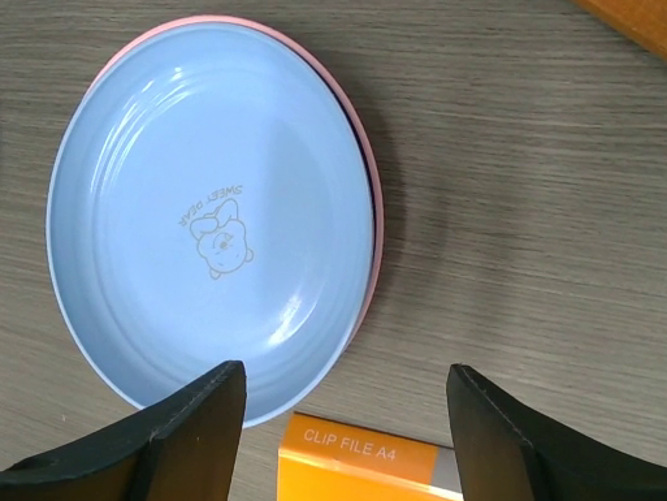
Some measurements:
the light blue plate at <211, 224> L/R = left
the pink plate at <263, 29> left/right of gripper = left
